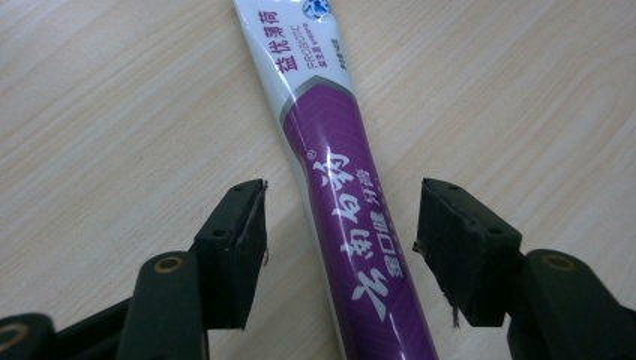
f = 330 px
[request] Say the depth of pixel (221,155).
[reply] The depth is 13.7 cm.
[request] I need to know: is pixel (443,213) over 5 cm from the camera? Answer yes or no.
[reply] yes
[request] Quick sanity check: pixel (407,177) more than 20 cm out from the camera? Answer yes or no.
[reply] no
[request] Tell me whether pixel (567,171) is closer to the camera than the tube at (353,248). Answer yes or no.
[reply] no
